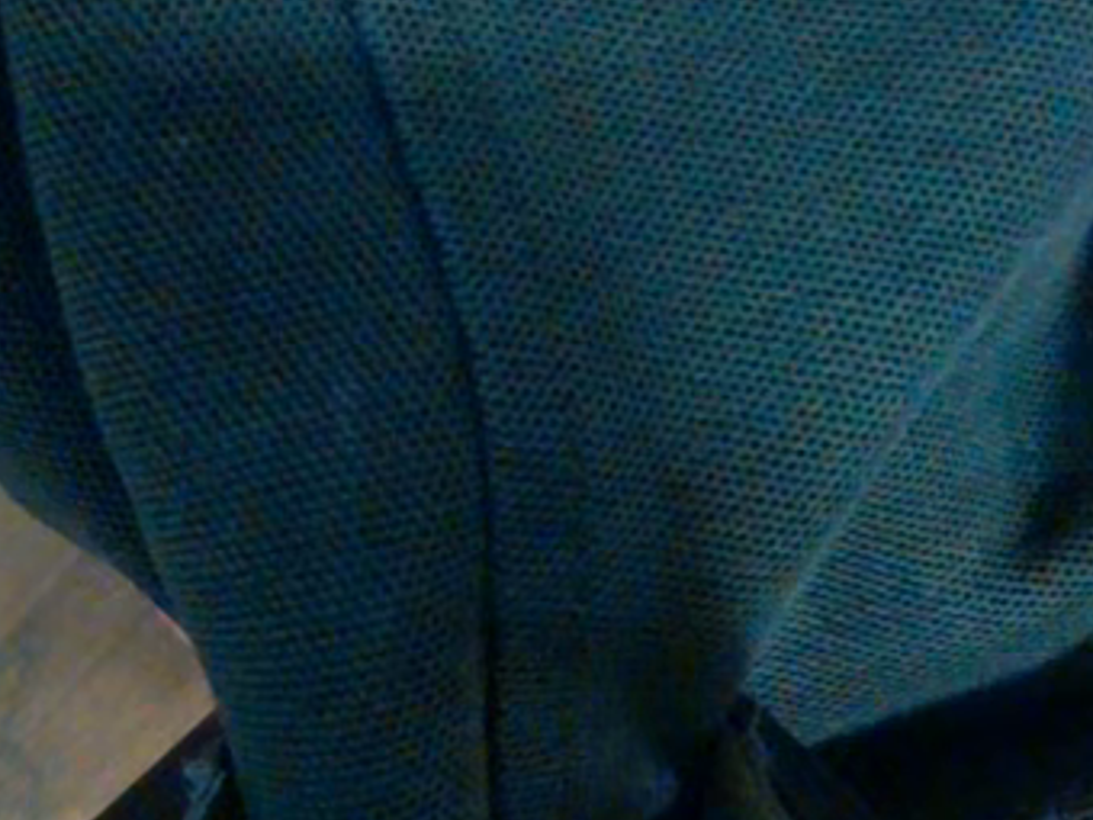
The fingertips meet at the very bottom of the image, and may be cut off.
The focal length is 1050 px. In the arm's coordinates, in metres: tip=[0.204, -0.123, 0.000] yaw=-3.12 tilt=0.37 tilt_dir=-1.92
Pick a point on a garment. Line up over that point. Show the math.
Garment: at (686, 268)
Going straight down, the gripper lands at: (476, 786)
Offset right in the picture ~ 0.013 m
Offset up in the picture ~ 0.046 m
Picture right, in the arm's axes = (cos(yaw), sin(yaw)) = (cos(-3.12), sin(-3.12)) = (-1.000, -0.022)
Picture up, in the arm's axes = (-sin(yaw), cos(yaw)) = (0.022, -1.000)
Move = offset right * picture right + offset up * picture up = 0.013 * (-1.000, -0.022) + 0.046 * (0.022, -1.000) = (-0.012, -0.046) m
Goal = tip + move = (0.204, -0.123) + (-0.012, -0.046) = (0.192, -0.169) m
Length of the move = sqrt((-0.012)**2 + (-0.046)**2) = 0.048 m
Lined up before moving (within 0.02 m)? 0.048 >= 0.02, so no
